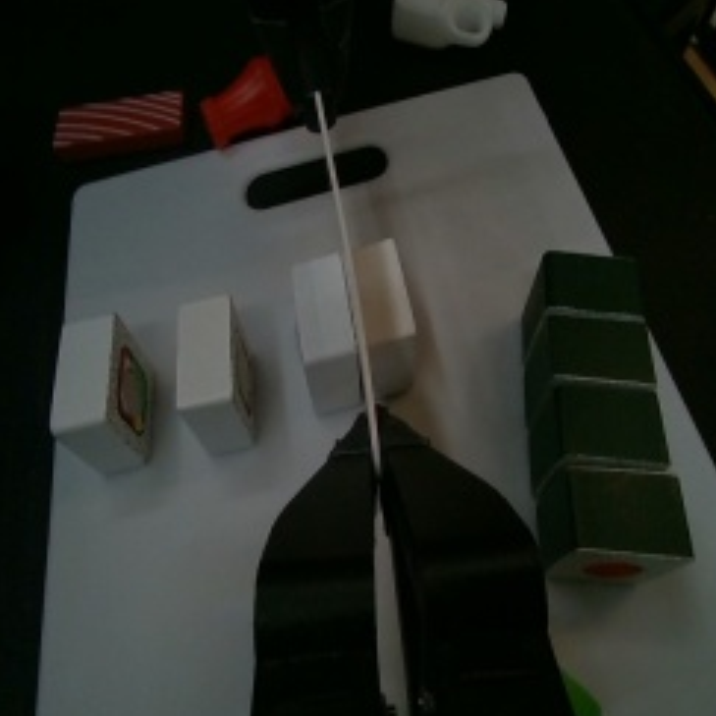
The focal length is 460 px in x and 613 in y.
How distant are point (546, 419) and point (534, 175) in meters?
0.121

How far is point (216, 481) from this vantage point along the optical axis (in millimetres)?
192

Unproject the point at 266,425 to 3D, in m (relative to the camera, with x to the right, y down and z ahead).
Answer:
(-0.039, 0.022, 0.199)

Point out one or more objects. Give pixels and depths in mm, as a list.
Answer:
- white sushi block [393, 334]: 171 mm
- white cutting board [487, 187]: 240 mm
- dark green sushi roll [611, 422]: 152 mm

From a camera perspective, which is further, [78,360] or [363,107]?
[363,107]

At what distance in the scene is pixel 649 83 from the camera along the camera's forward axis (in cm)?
26.2

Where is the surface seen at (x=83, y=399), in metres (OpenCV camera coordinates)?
(-0.100, 0.011, 0.170)

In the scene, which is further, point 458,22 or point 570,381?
point 458,22

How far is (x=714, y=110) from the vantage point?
25.1 centimetres

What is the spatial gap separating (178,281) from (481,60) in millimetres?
201

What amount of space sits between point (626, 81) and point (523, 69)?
0.059 m

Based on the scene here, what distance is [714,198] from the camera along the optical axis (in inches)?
9.03

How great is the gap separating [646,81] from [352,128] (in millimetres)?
173

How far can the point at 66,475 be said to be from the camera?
0.645 ft

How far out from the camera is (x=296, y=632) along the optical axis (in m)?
0.070

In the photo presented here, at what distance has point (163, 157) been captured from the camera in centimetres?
26.3

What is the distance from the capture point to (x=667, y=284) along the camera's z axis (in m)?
0.213
